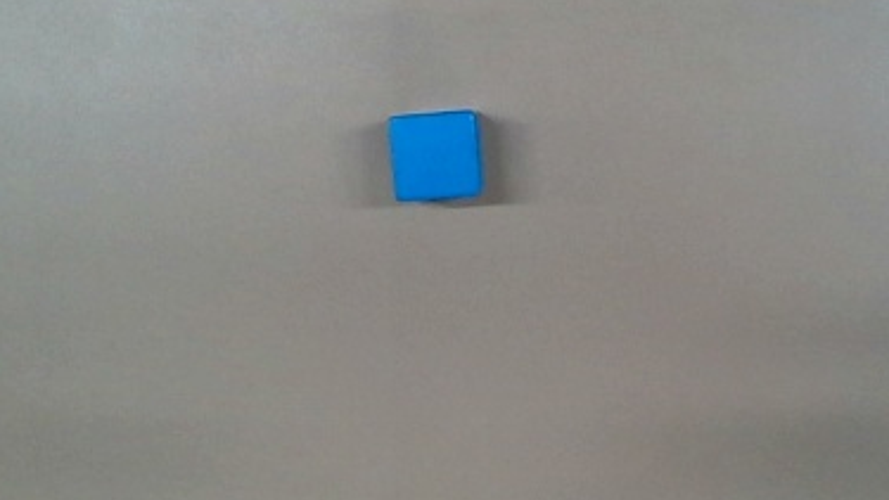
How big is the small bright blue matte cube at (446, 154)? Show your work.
Actual size ~ 5.0 cm
Edge pixels: (393, 159), (480, 152)
Apparent size = sqrt((480 - 393)**2 + (159 - 152)**2) = 87 px
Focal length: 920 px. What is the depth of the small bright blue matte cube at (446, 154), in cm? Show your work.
Depth = focal length * actual size / apparent size = 920 * 5.0 / 87 = 52.9 cm
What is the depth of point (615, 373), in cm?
58.8
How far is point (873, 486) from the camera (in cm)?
59.3
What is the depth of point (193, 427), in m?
0.604
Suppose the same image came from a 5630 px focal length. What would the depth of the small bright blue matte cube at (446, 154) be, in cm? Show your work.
Depth = focal length * actual size / apparent size = 5630 * 5.0 / 87 = 323.6 cm
